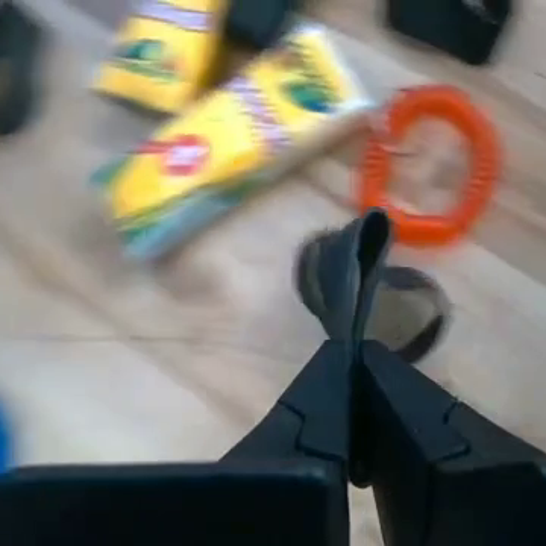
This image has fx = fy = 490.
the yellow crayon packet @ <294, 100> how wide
3.4 cm
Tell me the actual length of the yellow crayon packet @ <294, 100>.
9.3 cm
